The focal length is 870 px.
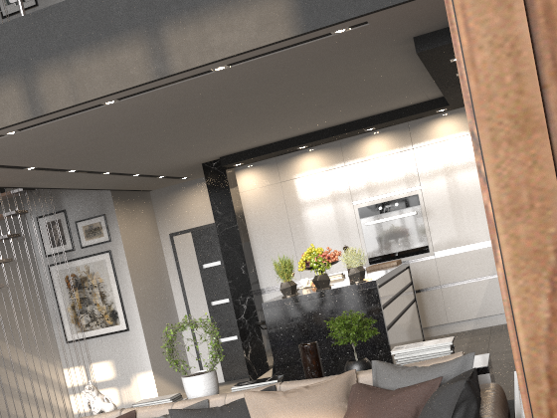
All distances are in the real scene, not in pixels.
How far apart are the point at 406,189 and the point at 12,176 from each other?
4.21m

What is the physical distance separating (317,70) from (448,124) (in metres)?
3.66

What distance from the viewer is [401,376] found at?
13.8ft

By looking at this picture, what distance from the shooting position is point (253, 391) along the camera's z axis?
449cm

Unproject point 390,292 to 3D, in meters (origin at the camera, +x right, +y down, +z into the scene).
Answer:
(0.91, 0.68, 7.14)

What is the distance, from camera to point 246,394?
4.48m

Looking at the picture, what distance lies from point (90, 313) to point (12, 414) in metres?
1.66

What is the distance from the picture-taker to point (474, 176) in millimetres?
9419

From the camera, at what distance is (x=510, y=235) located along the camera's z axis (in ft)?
1.98

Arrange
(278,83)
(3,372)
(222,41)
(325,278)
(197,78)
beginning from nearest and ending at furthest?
(222,41) < (197,78) < (278,83) < (325,278) < (3,372)

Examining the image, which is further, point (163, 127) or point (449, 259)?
point (449, 259)

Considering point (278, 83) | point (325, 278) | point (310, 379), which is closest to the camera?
point (310, 379)

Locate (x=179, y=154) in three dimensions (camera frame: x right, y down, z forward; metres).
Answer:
(-0.97, -0.52, 8.66)

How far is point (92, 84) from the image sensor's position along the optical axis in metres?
5.33

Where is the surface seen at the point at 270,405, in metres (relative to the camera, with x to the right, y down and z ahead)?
(-0.04, 0.99, 4.35)

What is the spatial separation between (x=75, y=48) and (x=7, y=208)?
5.35 m

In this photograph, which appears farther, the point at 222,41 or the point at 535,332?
the point at 222,41

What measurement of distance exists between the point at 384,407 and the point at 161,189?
7809 mm

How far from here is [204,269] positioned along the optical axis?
37.0ft

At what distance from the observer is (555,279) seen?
23.6 inches

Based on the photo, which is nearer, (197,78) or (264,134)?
(197,78)

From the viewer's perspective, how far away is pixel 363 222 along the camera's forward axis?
970 centimetres

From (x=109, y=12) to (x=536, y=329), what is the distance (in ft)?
16.4
